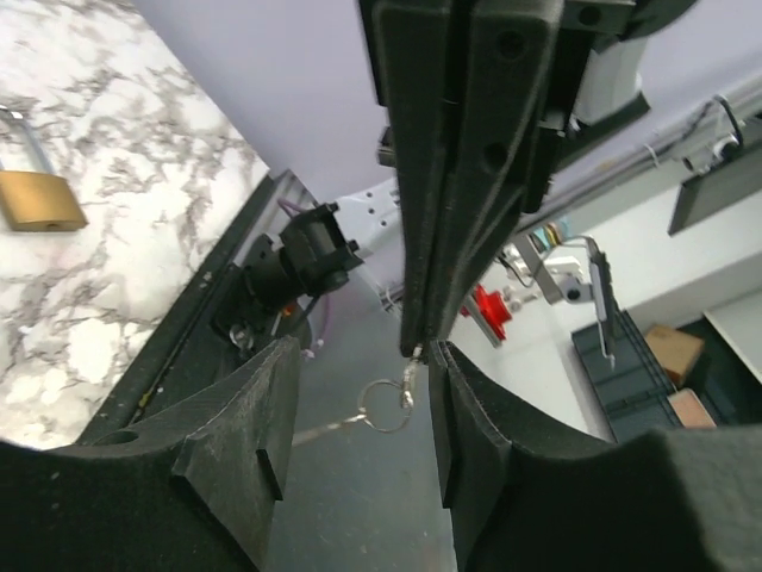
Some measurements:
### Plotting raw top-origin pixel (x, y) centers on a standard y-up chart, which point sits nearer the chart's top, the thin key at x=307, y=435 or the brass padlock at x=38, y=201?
the thin key

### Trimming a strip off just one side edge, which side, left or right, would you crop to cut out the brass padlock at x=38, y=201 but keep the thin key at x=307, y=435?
left

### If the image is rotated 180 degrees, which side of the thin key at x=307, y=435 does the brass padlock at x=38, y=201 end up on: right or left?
right

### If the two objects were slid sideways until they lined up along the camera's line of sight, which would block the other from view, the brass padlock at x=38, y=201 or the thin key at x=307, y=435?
the brass padlock

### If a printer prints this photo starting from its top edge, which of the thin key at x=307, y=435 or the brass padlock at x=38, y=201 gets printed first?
the brass padlock

